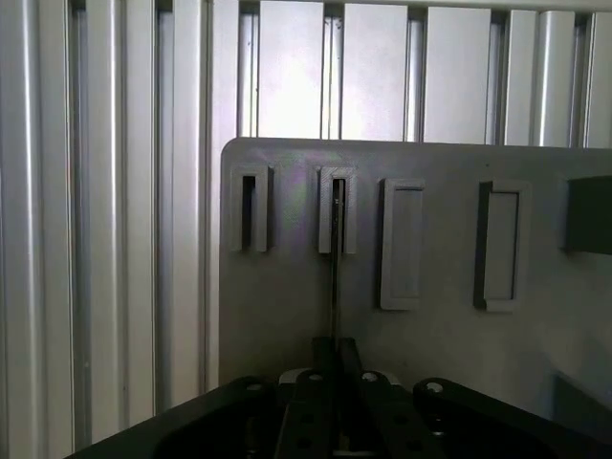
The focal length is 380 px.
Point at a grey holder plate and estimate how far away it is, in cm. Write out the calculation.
Location: (422, 198)
Edges: (413, 383), (421, 144)
Size in pixels = √((421 - 413)² + (383 - 144)²) = 239 px
Actual size ≈ 11.3 cm
Distance from the camera = focal length · actual size / size in pixels = 380 · 11.3 / 239 = 18.0 cm
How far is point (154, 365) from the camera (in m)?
0.181
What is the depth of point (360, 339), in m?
0.177
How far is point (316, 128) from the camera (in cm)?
17.8
